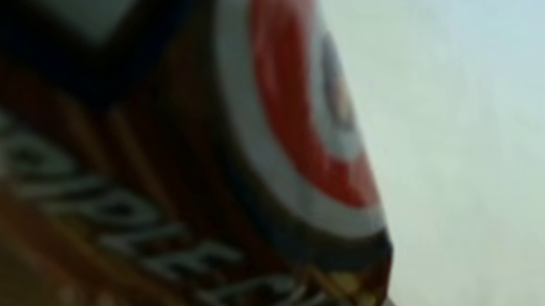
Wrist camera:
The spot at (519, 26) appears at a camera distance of 20.1 cm.
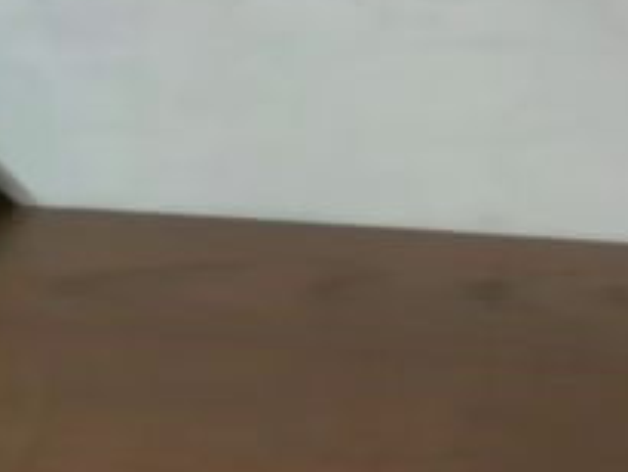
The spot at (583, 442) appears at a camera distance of 41.4 cm.
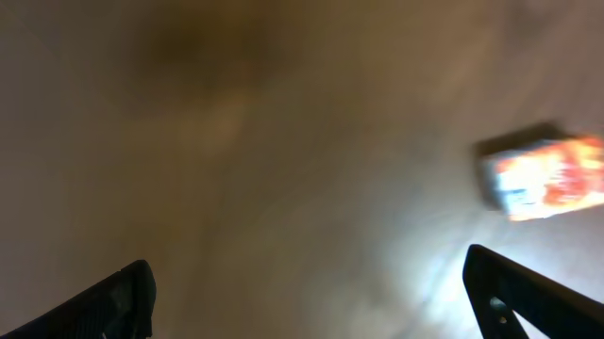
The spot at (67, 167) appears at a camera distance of 29.9 cm.
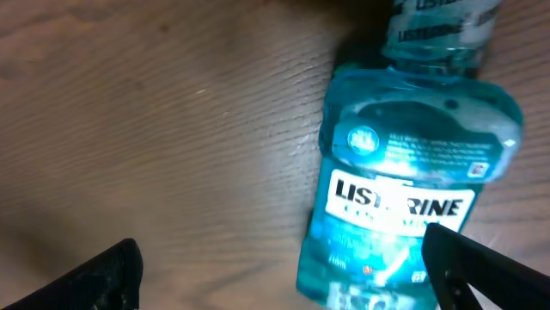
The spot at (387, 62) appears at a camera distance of 12.3 cm.
